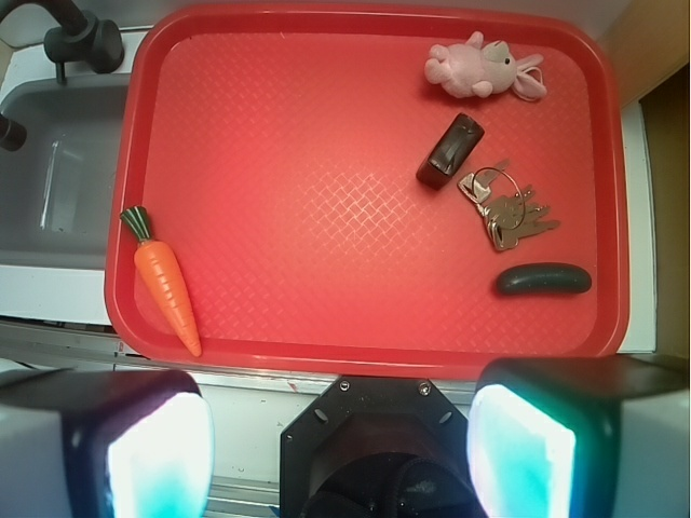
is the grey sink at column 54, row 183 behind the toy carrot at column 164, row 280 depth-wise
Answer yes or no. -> Yes.
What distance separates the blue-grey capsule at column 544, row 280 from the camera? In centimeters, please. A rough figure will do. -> 25cm.
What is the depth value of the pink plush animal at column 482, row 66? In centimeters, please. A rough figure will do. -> 25cm.
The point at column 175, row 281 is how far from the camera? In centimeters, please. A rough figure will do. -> 26cm.
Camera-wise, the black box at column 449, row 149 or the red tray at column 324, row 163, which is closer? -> The black box.
